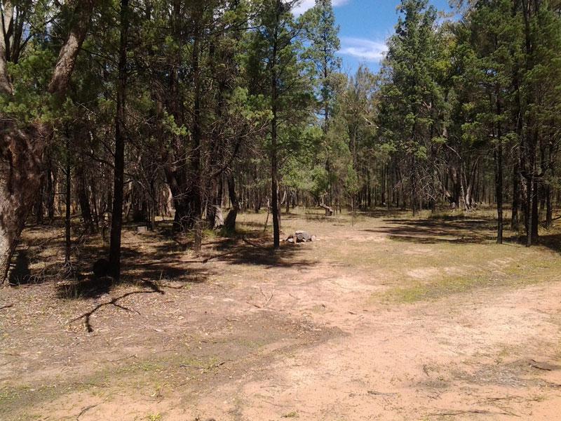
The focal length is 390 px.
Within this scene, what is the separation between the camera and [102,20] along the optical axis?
8492 mm

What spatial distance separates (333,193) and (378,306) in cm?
3899

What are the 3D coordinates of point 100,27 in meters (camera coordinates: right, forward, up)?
(-4.06, 8.75, 4.13)

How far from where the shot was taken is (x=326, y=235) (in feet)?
69.7

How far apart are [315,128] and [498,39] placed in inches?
342

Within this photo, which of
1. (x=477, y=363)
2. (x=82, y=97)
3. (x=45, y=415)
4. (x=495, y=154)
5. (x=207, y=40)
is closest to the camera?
(x=45, y=415)

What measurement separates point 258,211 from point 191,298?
114ft

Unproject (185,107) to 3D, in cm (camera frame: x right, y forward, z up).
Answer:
(-318, 1298, 344)

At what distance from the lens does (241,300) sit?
8867 mm

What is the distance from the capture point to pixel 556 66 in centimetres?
1464

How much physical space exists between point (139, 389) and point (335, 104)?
28748 mm

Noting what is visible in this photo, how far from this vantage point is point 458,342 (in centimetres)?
620

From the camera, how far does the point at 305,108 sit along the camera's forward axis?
51.6 feet

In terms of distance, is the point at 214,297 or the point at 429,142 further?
the point at 429,142

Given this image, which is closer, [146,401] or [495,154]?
[146,401]

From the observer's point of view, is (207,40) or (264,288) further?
(207,40)

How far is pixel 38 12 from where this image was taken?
8.80 meters

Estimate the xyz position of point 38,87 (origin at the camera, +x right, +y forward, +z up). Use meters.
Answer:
(-5.60, 8.98, 2.85)

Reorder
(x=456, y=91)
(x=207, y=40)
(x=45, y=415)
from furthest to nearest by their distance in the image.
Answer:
1. (x=456, y=91)
2. (x=207, y=40)
3. (x=45, y=415)

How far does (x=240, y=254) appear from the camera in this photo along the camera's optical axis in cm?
1504

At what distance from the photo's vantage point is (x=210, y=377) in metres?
5.07

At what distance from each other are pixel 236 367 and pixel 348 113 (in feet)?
117

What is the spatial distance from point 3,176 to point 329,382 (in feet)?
26.2
